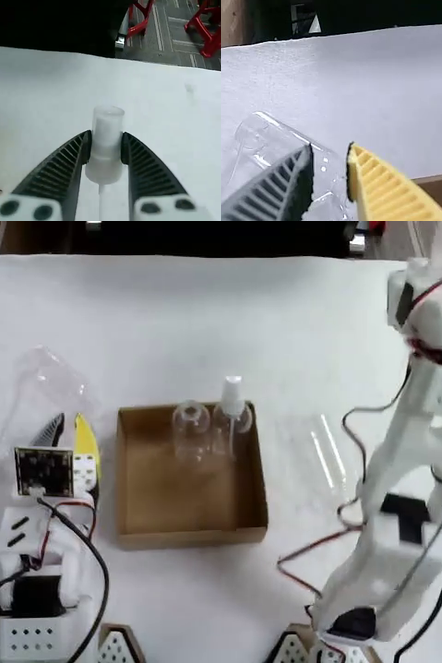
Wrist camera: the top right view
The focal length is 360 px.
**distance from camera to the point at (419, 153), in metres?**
0.294 metres

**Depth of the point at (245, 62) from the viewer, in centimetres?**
43.5 centimetres

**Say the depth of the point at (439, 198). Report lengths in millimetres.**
222 millimetres

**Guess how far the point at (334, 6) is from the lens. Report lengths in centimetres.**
56.0 centimetres

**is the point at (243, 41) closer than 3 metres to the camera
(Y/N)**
Y

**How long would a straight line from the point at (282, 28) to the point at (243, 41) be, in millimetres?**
411 millimetres

